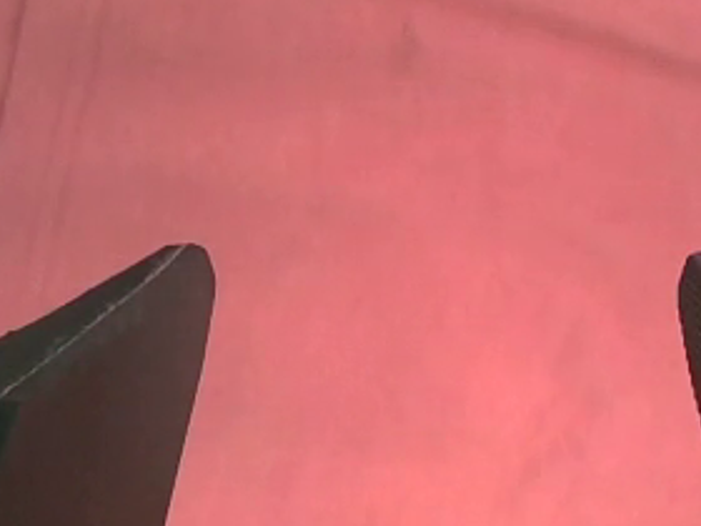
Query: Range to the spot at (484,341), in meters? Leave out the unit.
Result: 0.307
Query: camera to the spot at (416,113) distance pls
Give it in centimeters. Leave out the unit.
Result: 29.2
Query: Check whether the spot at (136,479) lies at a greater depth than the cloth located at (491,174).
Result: no
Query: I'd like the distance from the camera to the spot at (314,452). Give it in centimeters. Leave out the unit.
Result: 30.5
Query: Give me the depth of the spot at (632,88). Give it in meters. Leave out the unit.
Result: 0.300
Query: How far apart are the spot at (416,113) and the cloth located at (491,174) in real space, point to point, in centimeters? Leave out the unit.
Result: 3.0
